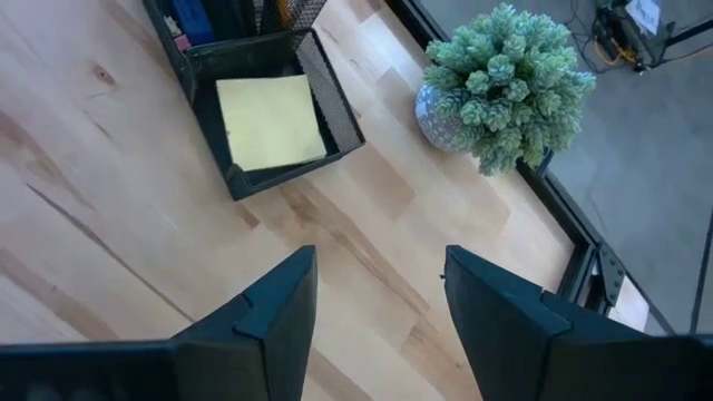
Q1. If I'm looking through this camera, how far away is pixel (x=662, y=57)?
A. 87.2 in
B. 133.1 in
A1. A

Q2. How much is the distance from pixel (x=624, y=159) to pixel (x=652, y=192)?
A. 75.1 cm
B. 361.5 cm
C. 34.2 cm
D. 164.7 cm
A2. C

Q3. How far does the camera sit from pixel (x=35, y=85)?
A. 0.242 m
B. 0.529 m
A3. A

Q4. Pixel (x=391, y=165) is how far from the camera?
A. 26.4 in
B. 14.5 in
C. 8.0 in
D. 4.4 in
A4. B

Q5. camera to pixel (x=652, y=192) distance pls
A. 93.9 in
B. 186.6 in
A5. A

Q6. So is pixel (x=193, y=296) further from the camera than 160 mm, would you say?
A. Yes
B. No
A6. A

